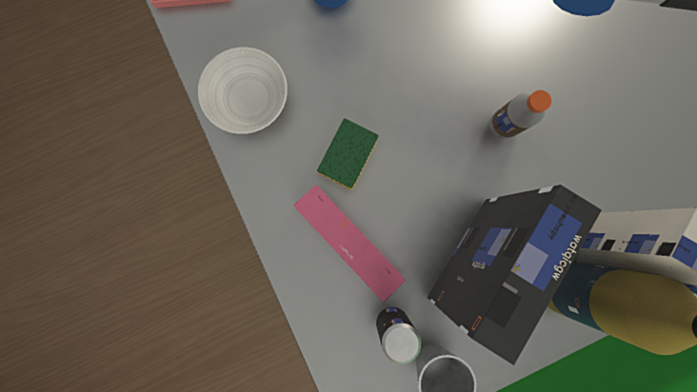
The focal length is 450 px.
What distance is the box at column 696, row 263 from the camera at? 0.457 m.
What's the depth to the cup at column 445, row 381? 0.718 m.
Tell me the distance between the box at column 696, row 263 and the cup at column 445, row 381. 0.398 m.
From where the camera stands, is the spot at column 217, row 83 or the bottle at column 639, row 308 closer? The bottle at column 639, row 308.
